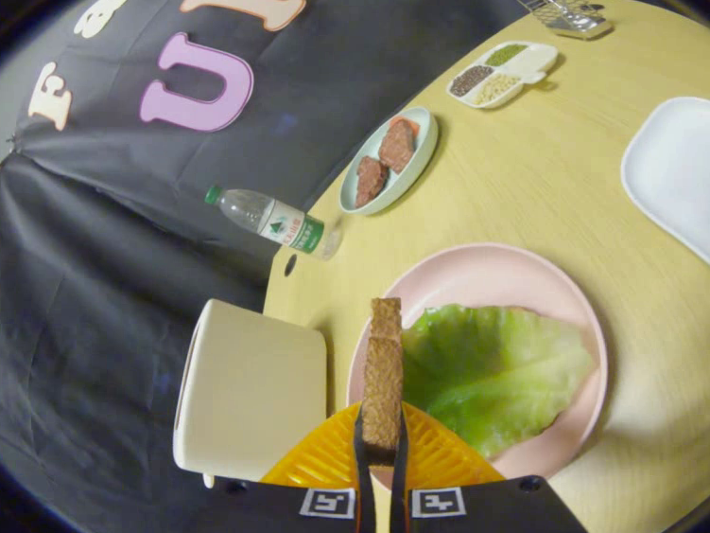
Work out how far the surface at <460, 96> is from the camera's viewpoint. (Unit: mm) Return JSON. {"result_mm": 373}
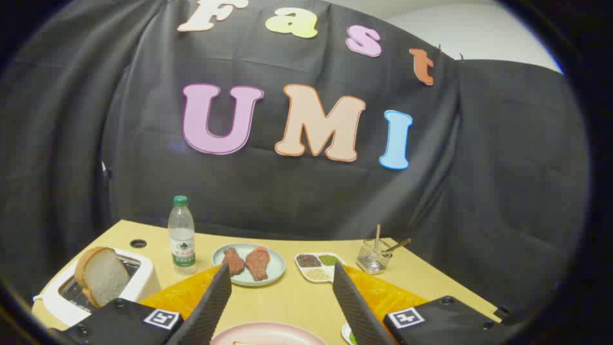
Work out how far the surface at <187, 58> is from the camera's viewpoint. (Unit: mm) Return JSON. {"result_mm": 699}
